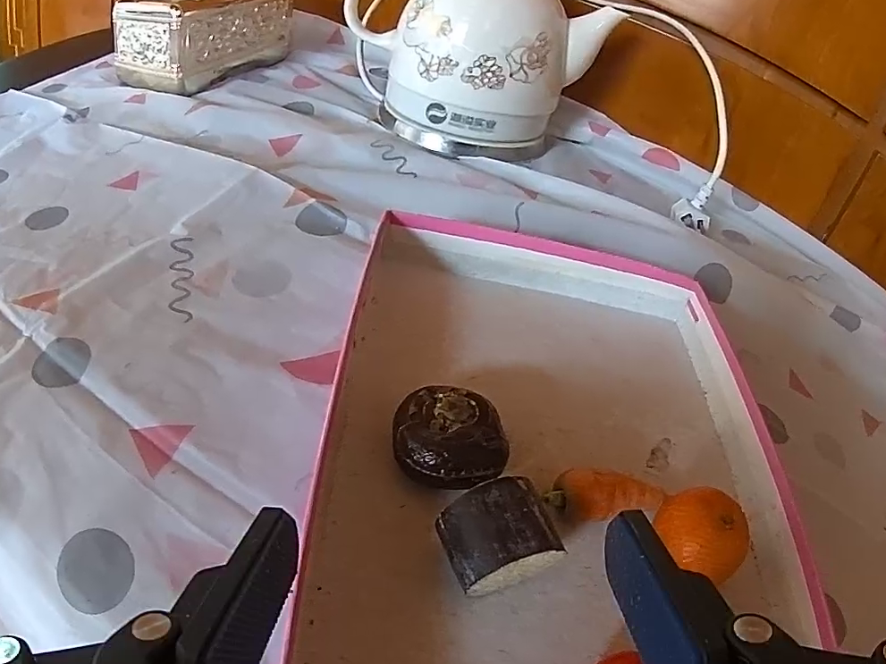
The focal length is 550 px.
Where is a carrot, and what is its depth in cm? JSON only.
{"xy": [611, 493], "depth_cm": 19.0}
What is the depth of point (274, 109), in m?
0.402
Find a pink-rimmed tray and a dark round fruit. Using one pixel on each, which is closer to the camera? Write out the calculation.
Pink-rimmed tray: pixel (574, 373), depth ≈ 25.8 cm
Dark round fruit: pixel (451, 438), depth ≈ 18.6 cm
Comparison: 18.6 < 25.8
Closer to the camera: dark round fruit
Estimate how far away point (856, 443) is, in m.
0.287
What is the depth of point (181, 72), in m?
0.404
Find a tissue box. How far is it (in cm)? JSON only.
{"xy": [202, 30], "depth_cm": 39.4}
